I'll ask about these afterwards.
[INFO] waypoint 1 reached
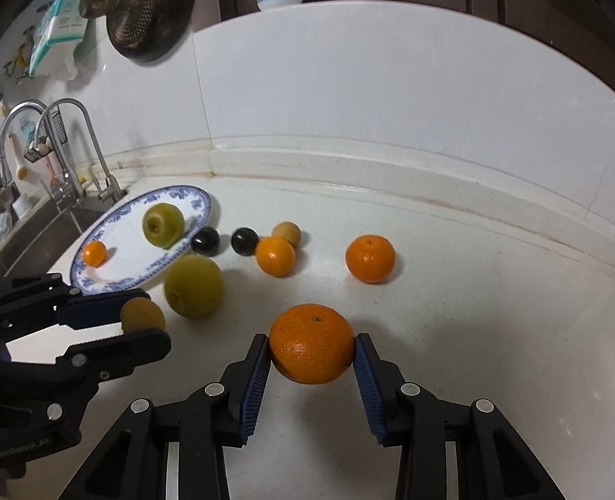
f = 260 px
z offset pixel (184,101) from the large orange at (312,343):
0.241 m
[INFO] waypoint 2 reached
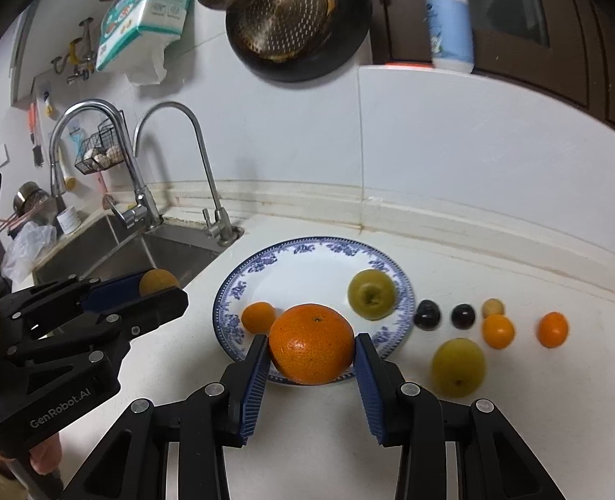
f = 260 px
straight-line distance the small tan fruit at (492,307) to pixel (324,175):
0.307 m
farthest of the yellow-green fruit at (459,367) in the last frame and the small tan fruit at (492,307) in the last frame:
the small tan fruit
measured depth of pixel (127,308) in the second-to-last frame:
0.106 m
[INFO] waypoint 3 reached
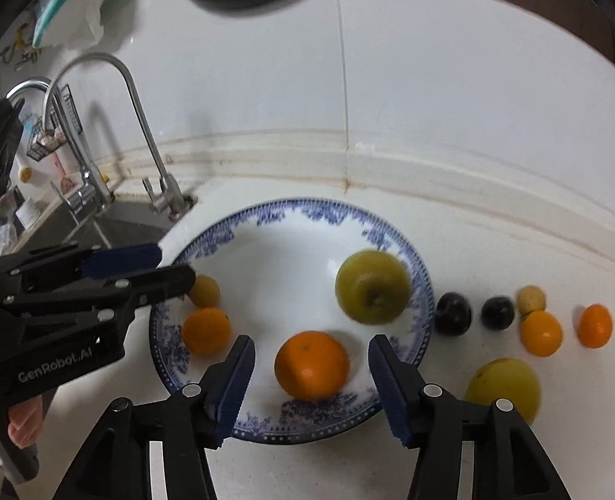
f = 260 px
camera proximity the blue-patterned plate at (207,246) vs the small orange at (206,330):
the small orange
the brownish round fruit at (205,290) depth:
0.185 m
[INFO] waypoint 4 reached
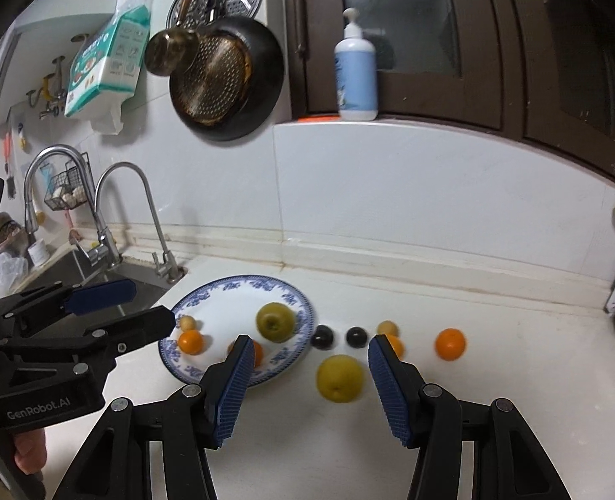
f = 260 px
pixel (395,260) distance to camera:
0.402 m
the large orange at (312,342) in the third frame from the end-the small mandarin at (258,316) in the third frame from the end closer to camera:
the large orange
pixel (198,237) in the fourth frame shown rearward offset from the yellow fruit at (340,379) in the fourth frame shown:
0.306 m
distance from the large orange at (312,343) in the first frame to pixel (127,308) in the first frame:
0.095 m
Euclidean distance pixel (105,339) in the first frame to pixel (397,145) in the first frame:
0.331 m
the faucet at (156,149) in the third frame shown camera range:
0.273 m
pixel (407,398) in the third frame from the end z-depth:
0.068 m
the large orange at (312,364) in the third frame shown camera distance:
0.115 m
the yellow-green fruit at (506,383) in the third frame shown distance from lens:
0.089 m
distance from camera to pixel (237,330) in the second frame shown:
0.249 m
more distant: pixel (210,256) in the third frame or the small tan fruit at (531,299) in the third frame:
pixel (210,256) in the third frame
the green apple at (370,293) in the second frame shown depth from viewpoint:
0.235 m
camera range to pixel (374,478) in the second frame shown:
0.127 m
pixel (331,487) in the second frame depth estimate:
0.126 m
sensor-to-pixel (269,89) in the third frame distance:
0.267 m
